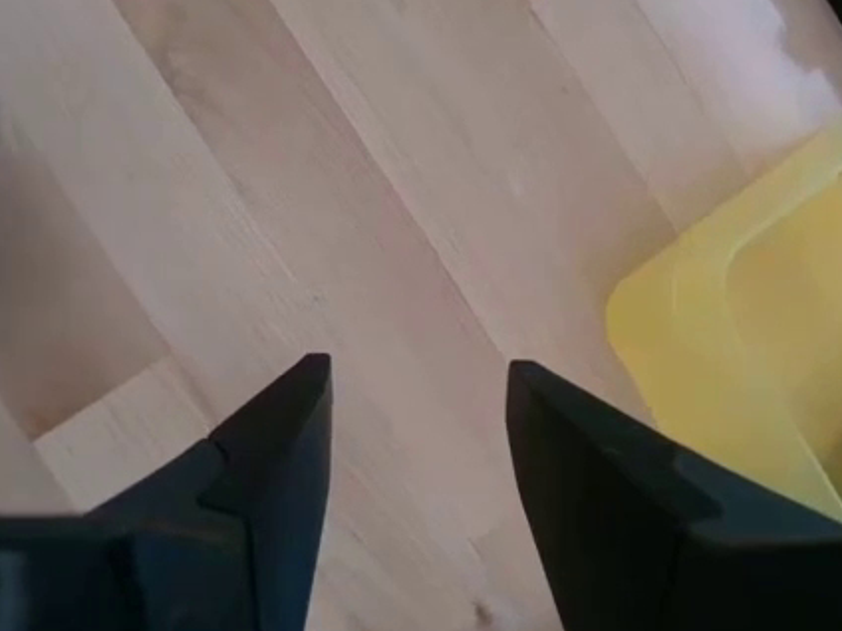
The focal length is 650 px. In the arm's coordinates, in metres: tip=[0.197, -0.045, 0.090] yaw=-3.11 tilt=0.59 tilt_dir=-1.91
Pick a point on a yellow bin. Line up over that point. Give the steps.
Yellow bin: pixel (805, 320)
Going straight down, the gripper lands at: (315, 398)
Offset right in the picture ≈ 0.205 m
Offset up in the picture ≈ 0.033 m
Picture right, in the arm's axes = (cos(yaw), sin(yaw)) = (cos(-3.11), sin(-3.11)) = (-1.000, -0.032)
Picture up, in the arm's axes = (-sin(yaw), cos(yaw)) = (0.032, -1.000)
Move = offset right × picture right + offset up × picture up = 0.205 × (-1.000, -0.032) + 0.033 × (0.032, -1.000) = (-0.204, -0.040) m
Target = tip + move = (0.197, -0.045) + (-0.204, -0.040) = (-0.007, -0.085) m
Distance to move = √((-0.204)² + (-0.040)²) = 0.208 m
Lined up before the move (within 0.02 m)? 0.208 ≥ 0.02, so no
